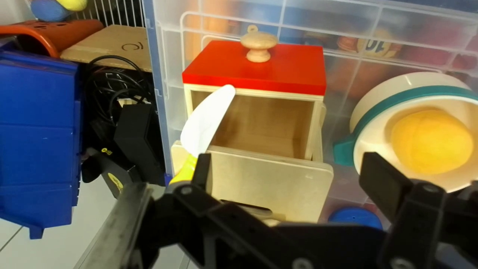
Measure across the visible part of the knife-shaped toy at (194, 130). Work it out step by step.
Actual span ≈ 2.6 cm
Edge pixels: (184, 125), (212, 139)
Span in pixels = √((212 - 184)² + (139 - 125)²) = 31 px
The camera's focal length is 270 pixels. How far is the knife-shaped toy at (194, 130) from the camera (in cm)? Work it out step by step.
Depth = focal length · actual span / span in pixels = 270 · 2.6 / 31 = 22.6 cm
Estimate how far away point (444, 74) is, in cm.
26.1
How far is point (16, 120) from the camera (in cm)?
45.7
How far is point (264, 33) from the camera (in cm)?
23.5
